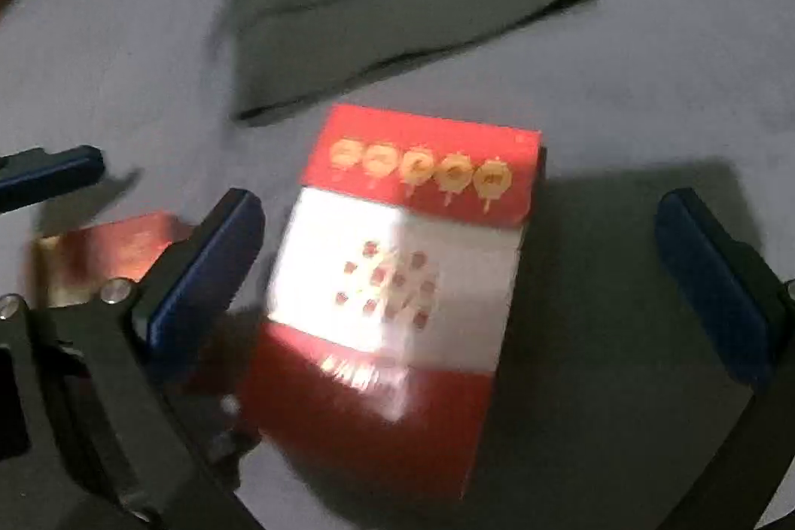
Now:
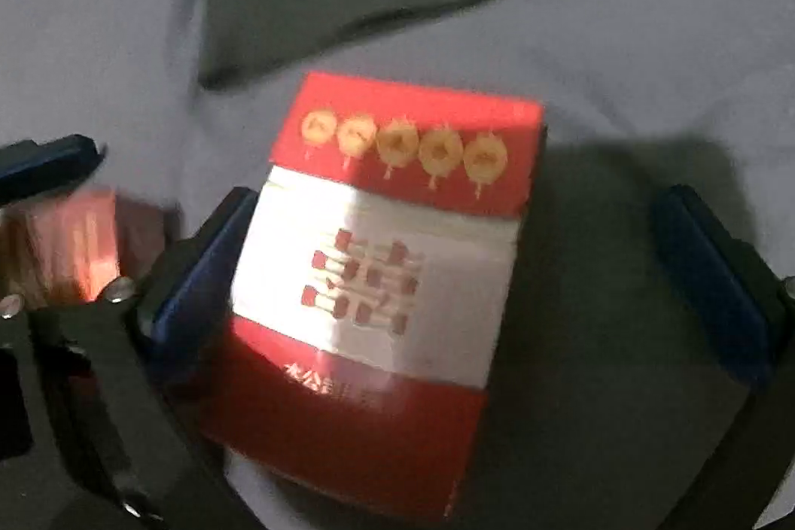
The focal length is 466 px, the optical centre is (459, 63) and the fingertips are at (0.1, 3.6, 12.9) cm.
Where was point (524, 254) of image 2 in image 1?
[527, 260]
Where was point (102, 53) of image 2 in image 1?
[135, 88]
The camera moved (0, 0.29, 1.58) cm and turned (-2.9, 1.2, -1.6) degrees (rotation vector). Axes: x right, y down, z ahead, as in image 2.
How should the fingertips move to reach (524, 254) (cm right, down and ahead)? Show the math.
Match in image 1: (527, 260)
Lens distortion: too large to triangulate
Depth by eye ≈ 9.8 cm
Right of the camera ≈ 1.5 cm
Down from the camera ≈ 4.3 cm
Offset = (right, down, depth) - fingertips = (1.5, 4.3, 9.8) - (0.1, 3.6, 12.9) = (1.4, 0.7, -3.1) cm
Would the fingertips close on that exact spot? maybe
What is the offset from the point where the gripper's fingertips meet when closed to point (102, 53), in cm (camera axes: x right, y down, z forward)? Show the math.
Match in image 1: (135, 88)
Lens distortion: too large to triangulate
Depth by eye ≈ 14.7 cm
Right of the camera ≈ -14.4 cm
Down from the camera ≈ -0.4 cm
Offset = (right, down, depth) - fingertips = (-14.4, -0.4, 14.7) - (0.1, 3.6, 12.9) = (-14.5, -4.0, 1.8) cm
Would the fingertips close on that exact spot? no
